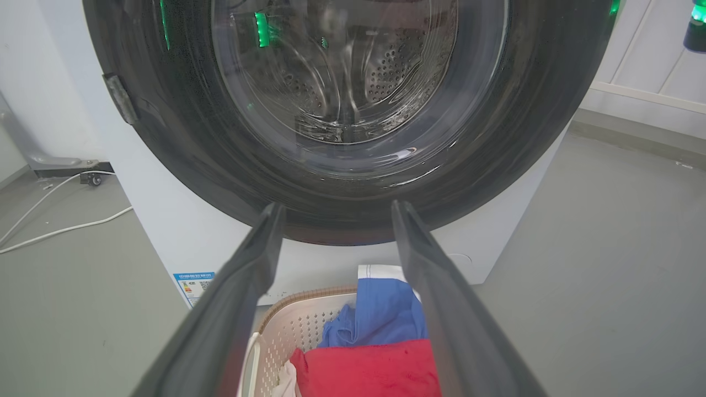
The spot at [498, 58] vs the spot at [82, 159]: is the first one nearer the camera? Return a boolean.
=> true
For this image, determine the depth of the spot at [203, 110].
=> 287 millimetres
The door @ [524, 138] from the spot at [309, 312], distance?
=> 391 millimetres
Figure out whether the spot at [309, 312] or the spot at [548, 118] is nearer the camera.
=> the spot at [548, 118]
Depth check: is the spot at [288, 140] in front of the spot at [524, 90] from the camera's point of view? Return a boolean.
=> false
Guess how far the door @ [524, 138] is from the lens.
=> 319 millimetres
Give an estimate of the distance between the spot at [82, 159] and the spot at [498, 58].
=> 1227 millimetres
